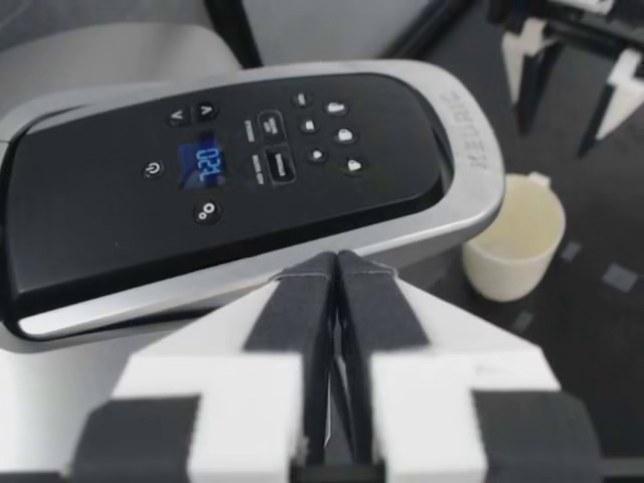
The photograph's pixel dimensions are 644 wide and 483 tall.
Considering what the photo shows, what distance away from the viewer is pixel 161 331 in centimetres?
23.2

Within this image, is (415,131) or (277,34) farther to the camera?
(277,34)

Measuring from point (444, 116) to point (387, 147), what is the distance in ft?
0.111

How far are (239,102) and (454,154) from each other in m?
0.093

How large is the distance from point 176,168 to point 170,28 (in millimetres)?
112

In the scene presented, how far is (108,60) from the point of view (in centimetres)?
31.1

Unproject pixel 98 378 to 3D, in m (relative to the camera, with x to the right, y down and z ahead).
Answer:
(-0.084, 0.049, 0.221)

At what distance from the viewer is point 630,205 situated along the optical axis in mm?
551

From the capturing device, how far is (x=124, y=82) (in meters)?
0.299

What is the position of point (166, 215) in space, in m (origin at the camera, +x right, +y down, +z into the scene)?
(-0.067, -0.008, 0.245)

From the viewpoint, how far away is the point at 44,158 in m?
0.266

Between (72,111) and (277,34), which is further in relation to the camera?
(277,34)

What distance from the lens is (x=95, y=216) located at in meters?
0.248

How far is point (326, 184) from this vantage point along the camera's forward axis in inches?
9.84

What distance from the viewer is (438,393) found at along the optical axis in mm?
62

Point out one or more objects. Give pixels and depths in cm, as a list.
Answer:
- closed lid (243, 181): 25.1 cm

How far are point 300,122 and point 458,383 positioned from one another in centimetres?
21.3

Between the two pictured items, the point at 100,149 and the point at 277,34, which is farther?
the point at 277,34
